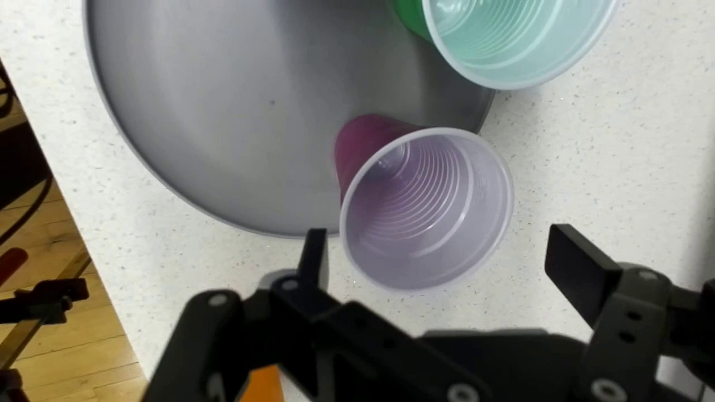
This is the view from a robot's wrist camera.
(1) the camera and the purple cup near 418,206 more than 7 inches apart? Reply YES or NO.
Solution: YES
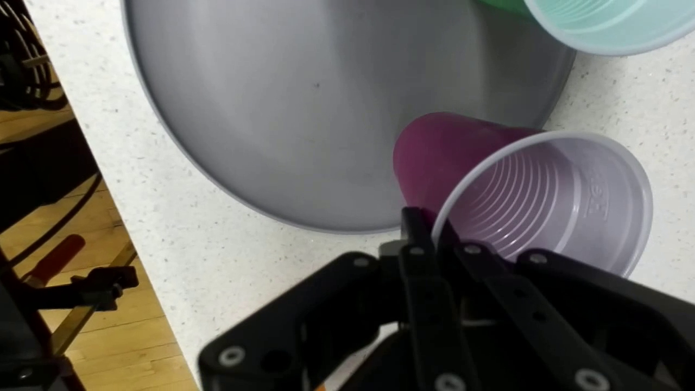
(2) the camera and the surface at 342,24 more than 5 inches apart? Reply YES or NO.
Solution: YES
